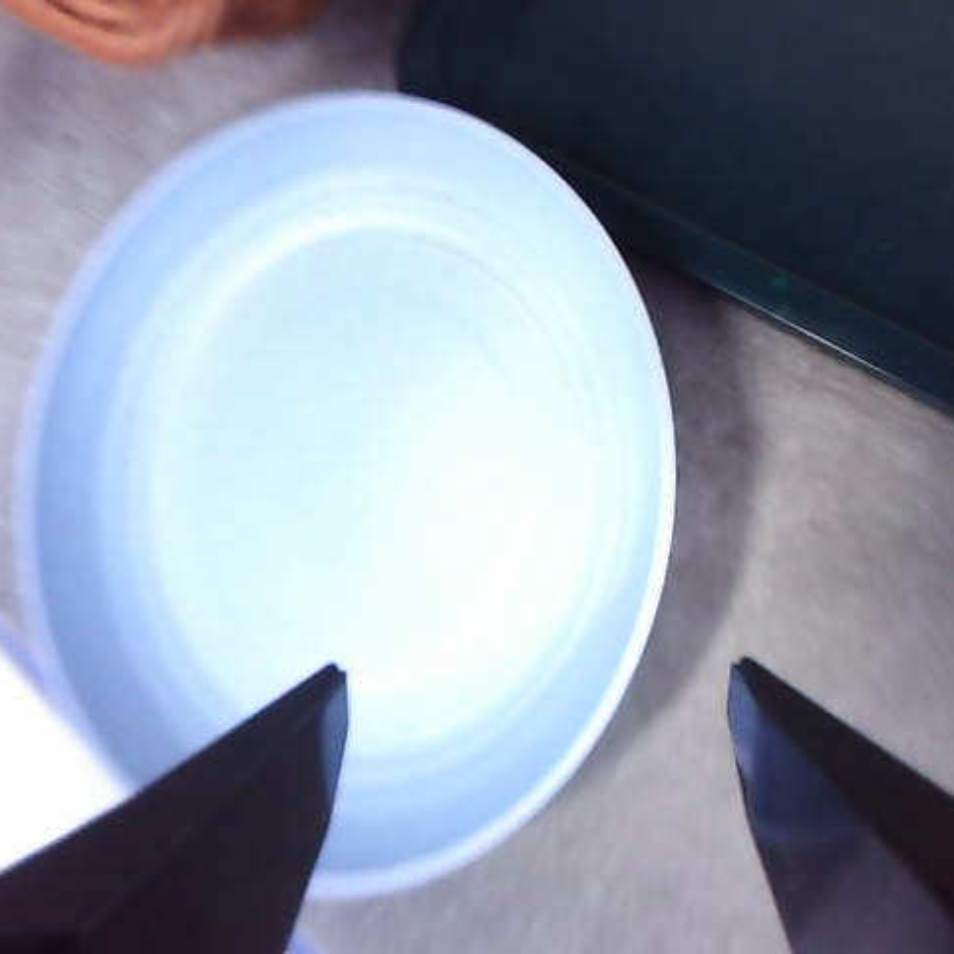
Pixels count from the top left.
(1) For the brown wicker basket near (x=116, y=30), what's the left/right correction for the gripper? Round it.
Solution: left 10 centimeters
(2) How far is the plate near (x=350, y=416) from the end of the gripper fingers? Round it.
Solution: 15 centimeters
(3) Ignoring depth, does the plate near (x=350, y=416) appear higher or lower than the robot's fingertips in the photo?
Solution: higher
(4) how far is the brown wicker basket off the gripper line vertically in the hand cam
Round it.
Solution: up 9 centimeters
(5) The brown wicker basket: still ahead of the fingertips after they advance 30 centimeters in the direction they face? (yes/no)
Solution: no
